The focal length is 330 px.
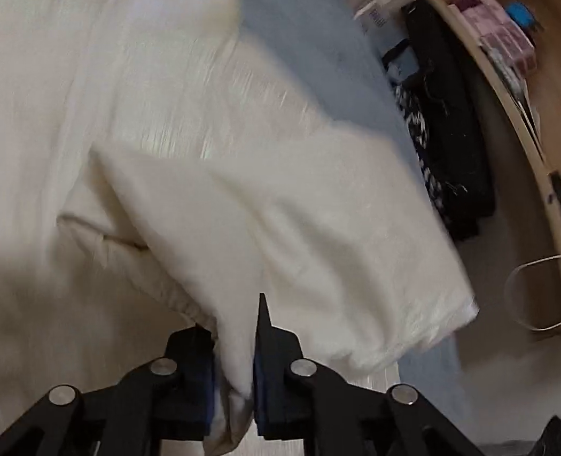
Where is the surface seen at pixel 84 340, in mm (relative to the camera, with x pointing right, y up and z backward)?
(-84, -51, -121)

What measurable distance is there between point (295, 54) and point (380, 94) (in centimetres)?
26.0

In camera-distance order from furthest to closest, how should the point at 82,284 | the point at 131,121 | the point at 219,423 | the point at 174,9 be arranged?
1. the point at 174,9
2. the point at 131,121
3. the point at 82,284
4. the point at 219,423

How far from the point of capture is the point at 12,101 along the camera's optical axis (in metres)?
0.123

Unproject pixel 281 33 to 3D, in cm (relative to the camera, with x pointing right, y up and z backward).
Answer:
(1.0, 25.3, -38.3)

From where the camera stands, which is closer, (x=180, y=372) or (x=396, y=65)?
(x=180, y=372)

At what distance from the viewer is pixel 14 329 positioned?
0.327ft

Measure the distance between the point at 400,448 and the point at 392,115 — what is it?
23.82 inches

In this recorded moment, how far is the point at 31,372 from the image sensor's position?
0.324ft

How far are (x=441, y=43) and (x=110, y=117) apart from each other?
1.011 meters

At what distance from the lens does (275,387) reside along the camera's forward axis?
0.076m

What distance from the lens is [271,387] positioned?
76 mm

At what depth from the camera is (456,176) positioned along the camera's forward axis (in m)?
0.820

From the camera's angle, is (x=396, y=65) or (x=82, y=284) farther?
(x=396, y=65)

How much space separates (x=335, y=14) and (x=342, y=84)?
0.303 metres

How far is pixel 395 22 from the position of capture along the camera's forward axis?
959 mm

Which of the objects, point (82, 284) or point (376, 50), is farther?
point (376, 50)

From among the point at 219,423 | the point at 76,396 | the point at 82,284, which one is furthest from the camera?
the point at 82,284

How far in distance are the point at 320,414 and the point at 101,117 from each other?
0.180 metres

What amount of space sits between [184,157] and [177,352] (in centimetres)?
13.9

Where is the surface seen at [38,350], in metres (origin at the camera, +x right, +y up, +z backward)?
(-0.098, -0.053, -0.104)

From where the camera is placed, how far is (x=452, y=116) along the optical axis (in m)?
0.819

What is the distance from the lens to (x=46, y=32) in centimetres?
14.5
